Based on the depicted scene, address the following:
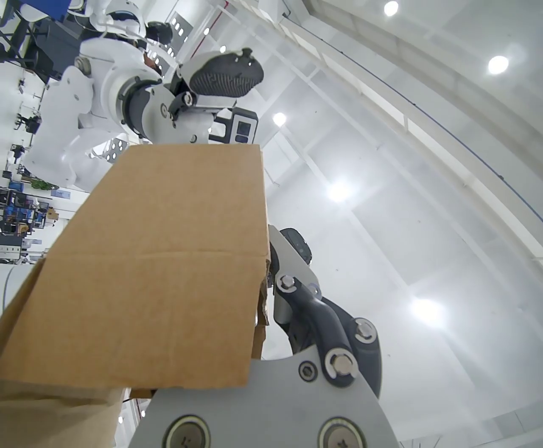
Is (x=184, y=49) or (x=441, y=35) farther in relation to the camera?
(x=184, y=49)

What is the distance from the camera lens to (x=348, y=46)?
5.87 m

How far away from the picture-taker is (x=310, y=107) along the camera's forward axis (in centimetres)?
757.3

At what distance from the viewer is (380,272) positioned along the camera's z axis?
5865mm

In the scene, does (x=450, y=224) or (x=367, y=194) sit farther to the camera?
(x=367, y=194)

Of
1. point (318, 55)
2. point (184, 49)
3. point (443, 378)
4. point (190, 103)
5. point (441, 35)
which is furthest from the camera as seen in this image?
point (184, 49)

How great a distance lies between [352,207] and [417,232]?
1.88 meters

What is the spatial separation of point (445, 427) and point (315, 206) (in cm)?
736.8

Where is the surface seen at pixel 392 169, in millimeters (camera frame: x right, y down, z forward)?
(3706, -1729, 5775)

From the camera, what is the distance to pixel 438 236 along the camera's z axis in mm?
5066

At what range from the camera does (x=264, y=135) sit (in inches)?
344.43

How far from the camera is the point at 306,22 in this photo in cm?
653.9

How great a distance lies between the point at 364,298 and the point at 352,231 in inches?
81.13

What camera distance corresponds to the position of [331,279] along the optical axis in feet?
21.78

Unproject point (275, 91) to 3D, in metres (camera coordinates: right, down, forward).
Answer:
(0.471, -5.632, 8.123)

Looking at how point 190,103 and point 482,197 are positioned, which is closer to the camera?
point 190,103

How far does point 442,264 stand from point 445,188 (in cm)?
194.6

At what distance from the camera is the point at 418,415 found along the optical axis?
5.17 m

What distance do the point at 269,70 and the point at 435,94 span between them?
620.7 cm

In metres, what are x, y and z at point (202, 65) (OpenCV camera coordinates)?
(-0.049, -0.130, 0.154)

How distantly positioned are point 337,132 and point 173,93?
308.62 inches

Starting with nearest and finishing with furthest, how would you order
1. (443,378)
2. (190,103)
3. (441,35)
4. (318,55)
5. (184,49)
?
1. (190,103)
2. (441,35)
3. (443,378)
4. (318,55)
5. (184,49)

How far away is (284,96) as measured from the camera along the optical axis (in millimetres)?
8053
